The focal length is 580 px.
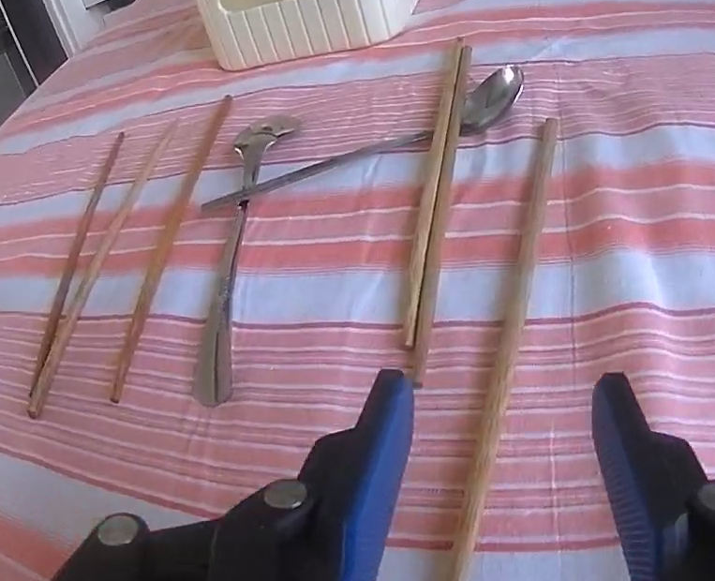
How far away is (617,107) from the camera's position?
25.8cm

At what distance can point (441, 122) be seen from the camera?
282 millimetres

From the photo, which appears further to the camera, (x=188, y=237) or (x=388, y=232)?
(x=188, y=237)

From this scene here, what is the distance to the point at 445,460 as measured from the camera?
0.17 meters

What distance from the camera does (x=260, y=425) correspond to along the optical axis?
19.9 cm

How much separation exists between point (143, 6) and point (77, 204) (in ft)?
1.66

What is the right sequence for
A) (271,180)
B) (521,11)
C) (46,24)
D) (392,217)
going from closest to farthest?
(392,217)
(271,180)
(521,11)
(46,24)

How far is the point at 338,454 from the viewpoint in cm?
8.8

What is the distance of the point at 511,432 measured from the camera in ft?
0.55

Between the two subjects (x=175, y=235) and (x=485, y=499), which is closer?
(x=485, y=499)

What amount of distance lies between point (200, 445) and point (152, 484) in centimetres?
2.4

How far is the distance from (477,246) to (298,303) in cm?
7.6

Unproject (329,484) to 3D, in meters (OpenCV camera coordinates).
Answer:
(-0.005, 0.028, 0.082)

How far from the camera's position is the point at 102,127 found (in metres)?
0.44

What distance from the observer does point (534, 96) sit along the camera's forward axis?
0.935 feet

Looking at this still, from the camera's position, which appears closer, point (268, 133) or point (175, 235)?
point (175, 235)

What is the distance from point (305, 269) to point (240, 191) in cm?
7.3

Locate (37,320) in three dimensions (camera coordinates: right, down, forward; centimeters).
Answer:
(-18.2, 2.1, 28.7)

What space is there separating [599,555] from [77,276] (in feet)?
0.95

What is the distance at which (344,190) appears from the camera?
0.909ft

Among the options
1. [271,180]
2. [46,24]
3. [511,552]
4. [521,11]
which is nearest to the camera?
[511,552]

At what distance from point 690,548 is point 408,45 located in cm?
36.9

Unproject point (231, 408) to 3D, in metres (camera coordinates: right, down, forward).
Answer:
(-0.048, 0.043, 0.209)
